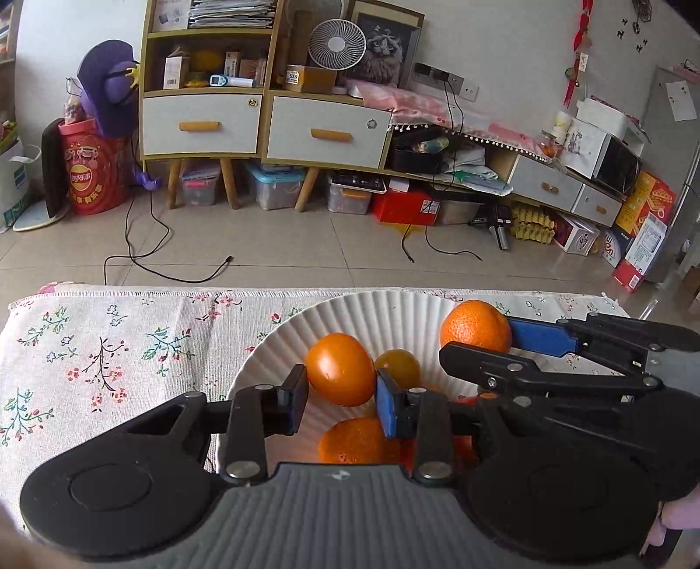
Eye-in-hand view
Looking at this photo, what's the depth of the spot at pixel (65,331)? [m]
0.188 metres

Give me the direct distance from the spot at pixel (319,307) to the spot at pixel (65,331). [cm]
20.6 centimetres

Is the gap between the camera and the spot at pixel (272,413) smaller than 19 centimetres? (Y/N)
Y

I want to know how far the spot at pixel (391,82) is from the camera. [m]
1.014 metres

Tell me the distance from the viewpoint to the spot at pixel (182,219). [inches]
36.4 inches

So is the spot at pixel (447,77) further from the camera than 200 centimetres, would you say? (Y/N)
N

